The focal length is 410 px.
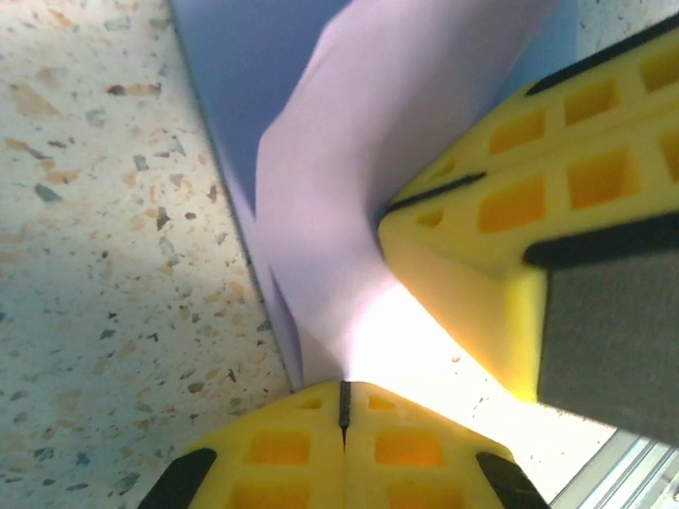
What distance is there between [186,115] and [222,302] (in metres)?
0.032

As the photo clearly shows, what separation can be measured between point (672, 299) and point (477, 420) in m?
0.095

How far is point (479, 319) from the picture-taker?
0.066 m

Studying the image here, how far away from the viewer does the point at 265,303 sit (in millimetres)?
79

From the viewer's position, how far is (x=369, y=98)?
0.077 metres

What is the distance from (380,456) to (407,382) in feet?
0.145

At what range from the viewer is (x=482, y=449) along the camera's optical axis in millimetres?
62

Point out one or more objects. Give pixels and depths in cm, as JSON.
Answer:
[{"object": "sheet", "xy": [350, 160], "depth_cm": 7.9}]

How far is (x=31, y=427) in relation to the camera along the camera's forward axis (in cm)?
6.4

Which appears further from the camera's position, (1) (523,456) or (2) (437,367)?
(1) (523,456)

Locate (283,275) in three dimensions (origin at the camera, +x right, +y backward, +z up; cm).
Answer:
(-1.1, -7.9, -0.4)

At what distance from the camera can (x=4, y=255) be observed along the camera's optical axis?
0.056 metres

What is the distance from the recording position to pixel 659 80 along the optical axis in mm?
64

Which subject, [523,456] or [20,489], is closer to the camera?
[20,489]

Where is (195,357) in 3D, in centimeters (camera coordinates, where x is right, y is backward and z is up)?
(-2.6, -7.5, -1.9)

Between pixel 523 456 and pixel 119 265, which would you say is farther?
pixel 523 456

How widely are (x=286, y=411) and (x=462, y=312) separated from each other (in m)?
0.036

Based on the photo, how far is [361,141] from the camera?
7.9 cm
